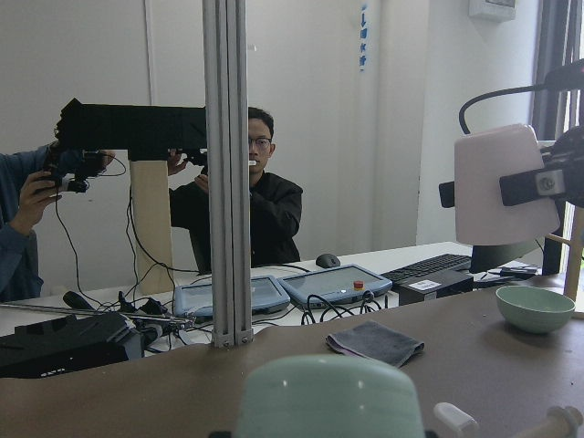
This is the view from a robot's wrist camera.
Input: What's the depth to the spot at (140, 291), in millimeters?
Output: 1262
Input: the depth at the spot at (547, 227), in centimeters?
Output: 31.2
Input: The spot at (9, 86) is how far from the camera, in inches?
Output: 83.6
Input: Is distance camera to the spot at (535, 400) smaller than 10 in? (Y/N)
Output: N.
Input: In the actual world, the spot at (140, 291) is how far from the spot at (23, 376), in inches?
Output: 23.9
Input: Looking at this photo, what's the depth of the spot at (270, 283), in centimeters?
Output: 125.4
